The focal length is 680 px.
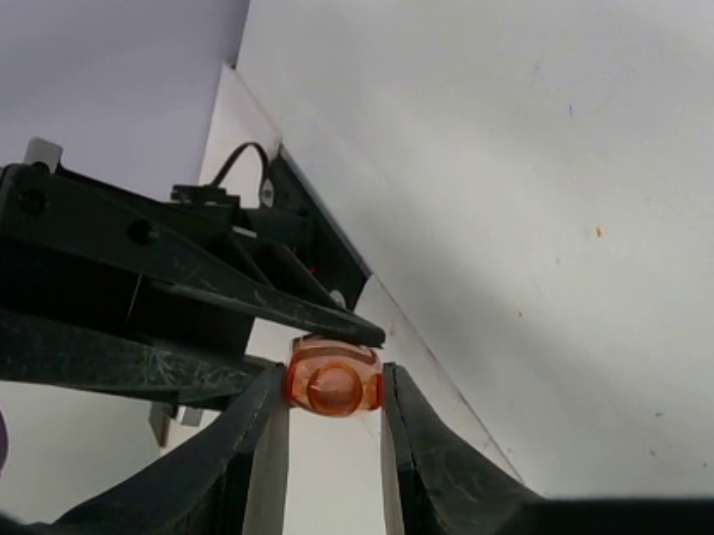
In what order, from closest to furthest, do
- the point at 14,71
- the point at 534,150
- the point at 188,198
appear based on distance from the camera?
the point at 534,150, the point at 188,198, the point at 14,71

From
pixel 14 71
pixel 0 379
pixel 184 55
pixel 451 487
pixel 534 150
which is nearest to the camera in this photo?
pixel 451 487

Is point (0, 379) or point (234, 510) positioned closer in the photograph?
point (234, 510)

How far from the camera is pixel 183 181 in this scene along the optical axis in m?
0.850

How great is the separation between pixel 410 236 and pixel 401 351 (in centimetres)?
8.2

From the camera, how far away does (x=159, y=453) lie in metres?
1.132

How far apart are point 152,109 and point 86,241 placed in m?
0.607

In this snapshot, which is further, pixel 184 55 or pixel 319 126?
pixel 184 55

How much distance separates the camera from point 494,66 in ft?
1.303

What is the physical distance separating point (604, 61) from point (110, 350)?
10.30 inches

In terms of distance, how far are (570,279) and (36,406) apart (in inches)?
33.97

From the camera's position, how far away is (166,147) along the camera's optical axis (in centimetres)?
81.2

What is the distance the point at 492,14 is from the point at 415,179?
0.117 m

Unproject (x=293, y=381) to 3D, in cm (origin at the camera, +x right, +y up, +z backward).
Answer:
(-1.4, -2.5, -14.8)

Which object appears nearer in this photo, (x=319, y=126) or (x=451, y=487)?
(x=451, y=487)

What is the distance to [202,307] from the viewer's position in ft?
0.736

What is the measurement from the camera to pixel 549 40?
1.182 ft

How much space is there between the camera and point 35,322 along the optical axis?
0.207 metres

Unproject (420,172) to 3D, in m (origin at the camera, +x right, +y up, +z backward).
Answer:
(0.043, 0.063, -0.460)

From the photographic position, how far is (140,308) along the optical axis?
22.1cm

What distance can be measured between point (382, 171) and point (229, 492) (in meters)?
0.431

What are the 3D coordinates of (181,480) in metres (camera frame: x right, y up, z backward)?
(-0.022, -0.026, -0.084)

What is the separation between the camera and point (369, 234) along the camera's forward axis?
51.9cm
